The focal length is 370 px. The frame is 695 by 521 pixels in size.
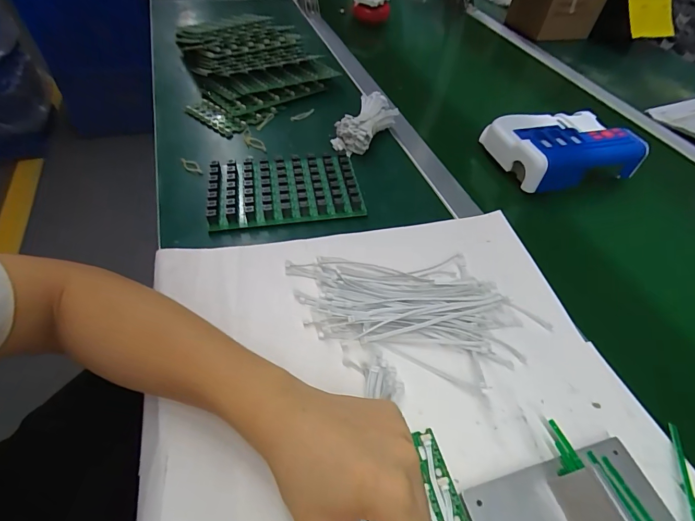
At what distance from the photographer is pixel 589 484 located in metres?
0.242

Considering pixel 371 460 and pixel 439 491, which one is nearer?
pixel 371 460

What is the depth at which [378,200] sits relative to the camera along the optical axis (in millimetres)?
477

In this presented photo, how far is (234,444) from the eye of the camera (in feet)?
0.953

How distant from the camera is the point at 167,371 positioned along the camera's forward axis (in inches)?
10.65

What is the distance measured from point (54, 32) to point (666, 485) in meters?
2.094

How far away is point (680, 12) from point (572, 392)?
236.6 cm

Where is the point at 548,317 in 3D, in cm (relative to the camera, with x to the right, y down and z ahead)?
(20.4, 5.8, 37.8)

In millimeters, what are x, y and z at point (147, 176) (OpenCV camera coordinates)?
(-891, -374, 1650)

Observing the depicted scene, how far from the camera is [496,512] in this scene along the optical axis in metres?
0.264

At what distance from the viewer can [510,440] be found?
303mm

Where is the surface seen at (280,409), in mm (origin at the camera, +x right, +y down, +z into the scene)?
(-44, 99, 246)

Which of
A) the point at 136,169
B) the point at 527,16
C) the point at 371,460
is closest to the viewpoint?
the point at 371,460

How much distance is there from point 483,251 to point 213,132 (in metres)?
0.433

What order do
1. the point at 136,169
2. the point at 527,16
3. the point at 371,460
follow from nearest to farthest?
the point at 371,460
the point at 527,16
the point at 136,169

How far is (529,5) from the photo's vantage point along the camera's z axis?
2.988ft

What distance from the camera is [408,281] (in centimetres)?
39.0

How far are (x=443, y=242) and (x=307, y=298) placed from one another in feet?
0.567

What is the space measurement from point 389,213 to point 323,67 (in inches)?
14.71

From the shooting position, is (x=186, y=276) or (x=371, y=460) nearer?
(x=371, y=460)

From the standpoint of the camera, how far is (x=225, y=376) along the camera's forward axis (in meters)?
0.262

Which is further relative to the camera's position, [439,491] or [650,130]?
[650,130]

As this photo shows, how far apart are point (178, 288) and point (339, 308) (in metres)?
0.167
